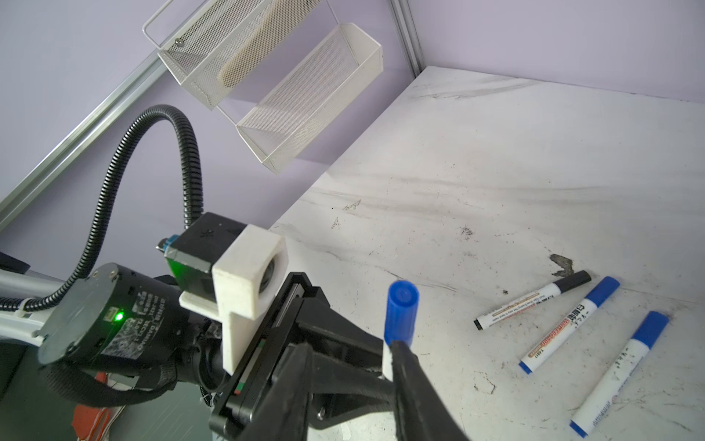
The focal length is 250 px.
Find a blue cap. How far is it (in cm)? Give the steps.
Pixel: (402, 299)
Edge pixels: (386, 311), (416, 314)
Size in the image = sqrt((416 - 386)^2 + (314 - 311)^2) = 30 px
Actual size: about 1.2 cm
Depth = focal length * actual size / size in the image = 250 * 1.2 / 30 = 10.0 cm
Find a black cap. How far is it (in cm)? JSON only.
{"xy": [581, 278], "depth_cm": 28.8}
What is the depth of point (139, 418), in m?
0.578
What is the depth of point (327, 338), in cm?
15.9
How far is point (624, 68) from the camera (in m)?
0.361
